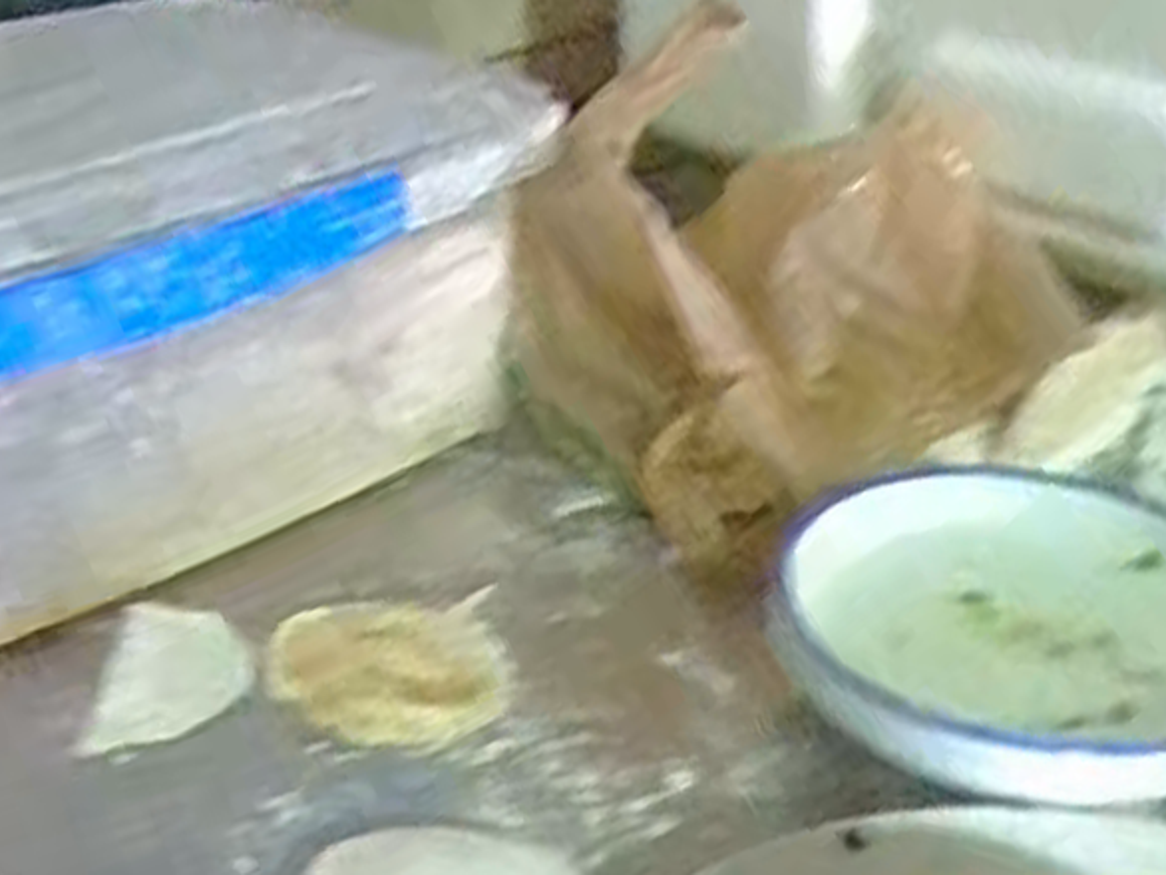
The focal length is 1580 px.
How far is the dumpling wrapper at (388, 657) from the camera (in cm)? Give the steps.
Edge pixels: (268, 691), (507, 660)
Actual span ≈ 8.2 cm
Apparent span = √((507 - 268)² + (691 - 660)²) = 241 px
Depth = focal length × actual span / apparent span = 1580 × 8.2 / 241 = 53.8 cm
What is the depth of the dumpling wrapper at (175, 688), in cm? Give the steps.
Edge pixels: (98, 679), (255, 679)
Actual span ≈ 5.3 cm
Apparent span = 255 - 98 = 157 px
Depth = focal length × actual span / apparent span = 1580 × 5.3 / 157 = 53.3 cm
